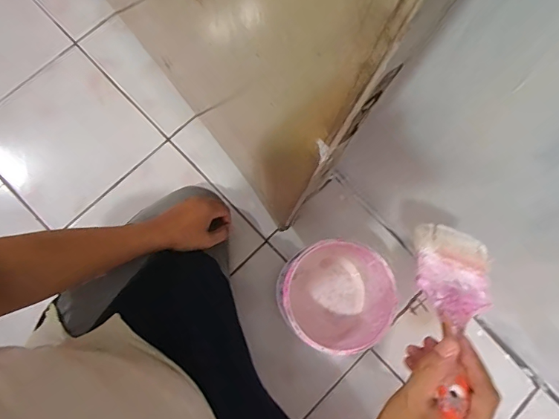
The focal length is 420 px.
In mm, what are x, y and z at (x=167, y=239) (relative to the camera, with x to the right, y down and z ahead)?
(-167, 45, 626)

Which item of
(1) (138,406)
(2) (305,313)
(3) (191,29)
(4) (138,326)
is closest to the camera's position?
(1) (138,406)

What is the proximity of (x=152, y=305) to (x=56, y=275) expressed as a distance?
14.9 centimetres

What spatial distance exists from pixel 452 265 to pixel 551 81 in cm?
18.6

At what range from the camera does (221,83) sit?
99.5 centimetres

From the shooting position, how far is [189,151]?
0.94m

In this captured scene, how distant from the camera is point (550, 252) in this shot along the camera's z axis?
0.53 m

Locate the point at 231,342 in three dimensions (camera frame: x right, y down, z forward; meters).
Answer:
(-0.071, 0.198, 0.627)

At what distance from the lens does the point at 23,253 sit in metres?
0.47

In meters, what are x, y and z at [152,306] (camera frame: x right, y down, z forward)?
(-0.186, 0.142, 0.616)

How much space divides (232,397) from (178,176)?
19.73 inches

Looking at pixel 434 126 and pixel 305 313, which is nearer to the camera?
pixel 434 126

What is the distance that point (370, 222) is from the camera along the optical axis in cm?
90.0

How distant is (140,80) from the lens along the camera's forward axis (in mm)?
1013

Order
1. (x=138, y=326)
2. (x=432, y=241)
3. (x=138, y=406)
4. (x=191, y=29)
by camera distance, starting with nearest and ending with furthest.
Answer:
(x=138, y=406), (x=432, y=241), (x=138, y=326), (x=191, y=29)

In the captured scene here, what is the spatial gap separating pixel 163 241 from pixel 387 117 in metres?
0.37

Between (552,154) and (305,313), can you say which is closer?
(552,154)

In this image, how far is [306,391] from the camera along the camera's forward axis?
84.5 cm

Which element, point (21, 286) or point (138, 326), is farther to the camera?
point (138, 326)

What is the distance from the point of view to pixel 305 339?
680 mm

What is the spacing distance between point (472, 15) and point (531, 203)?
233 mm

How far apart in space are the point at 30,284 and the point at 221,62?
0.66 meters

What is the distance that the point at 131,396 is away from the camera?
1.281 feet
